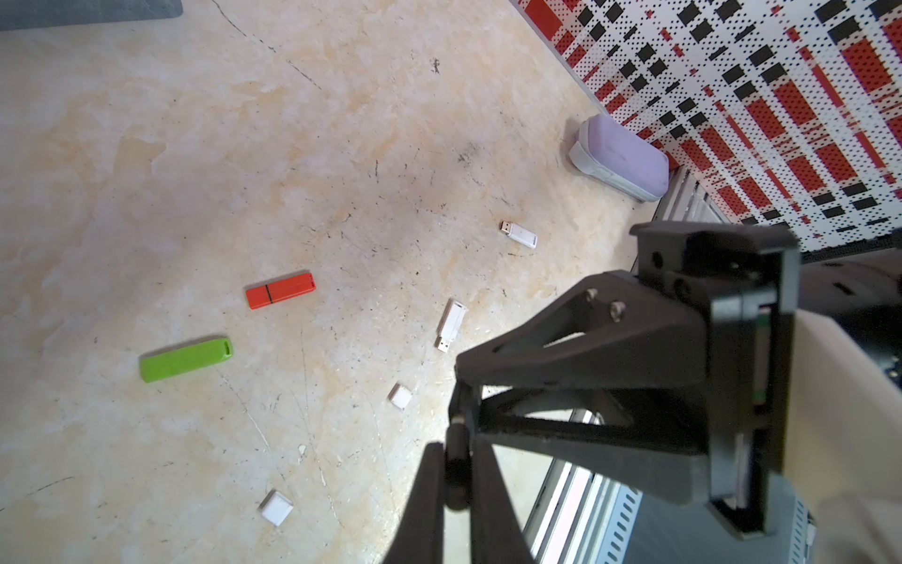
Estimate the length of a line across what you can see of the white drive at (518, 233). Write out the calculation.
Real size ≈ 5.7 cm
Edges: (499, 224), (537, 243)
Size in pixels = √((537 − 499)² + (243 − 224)²) = 42 px
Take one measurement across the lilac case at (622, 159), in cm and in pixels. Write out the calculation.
Real size ≈ 8.2 cm
Edges: (610, 185), (635, 134)
Size in pixels = √((635 − 610)² + (185 − 134)²) = 57 px
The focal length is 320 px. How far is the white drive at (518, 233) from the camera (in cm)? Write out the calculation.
Depth = focal length × real size / size in pixels = 320 × 5.7 / 42 = 43.4 cm
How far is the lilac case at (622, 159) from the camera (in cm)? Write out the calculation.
Depth = focal length × real size / size in pixels = 320 × 8.2 / 57 = 46.0 cm
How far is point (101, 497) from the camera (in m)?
0.228
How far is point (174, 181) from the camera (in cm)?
27.9
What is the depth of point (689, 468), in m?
0.104
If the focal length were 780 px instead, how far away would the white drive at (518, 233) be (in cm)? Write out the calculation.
Depth = focal length × real size / size in pixels = 780 × 5.7 / 42 = 105.9 cm
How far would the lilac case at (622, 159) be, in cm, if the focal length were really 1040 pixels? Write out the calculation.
Depth = focal length × real size / size in pixels = 1040 × 8.2 / 57 = 149.6 cm
